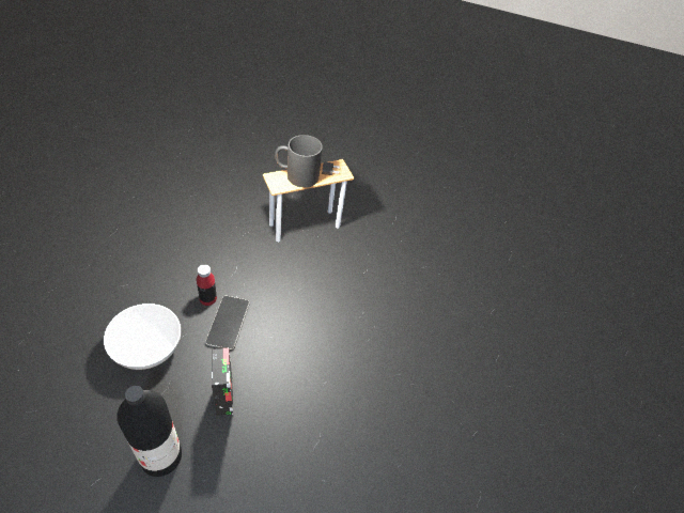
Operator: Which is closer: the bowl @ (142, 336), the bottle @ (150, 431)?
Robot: The bottle
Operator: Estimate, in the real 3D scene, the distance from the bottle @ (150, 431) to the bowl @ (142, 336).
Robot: 1.4 ft
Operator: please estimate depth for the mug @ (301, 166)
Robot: 4.6 ft
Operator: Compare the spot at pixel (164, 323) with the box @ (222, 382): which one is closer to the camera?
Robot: The box @ (222, 382)
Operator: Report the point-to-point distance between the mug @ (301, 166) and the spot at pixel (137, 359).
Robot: 2.1 ft
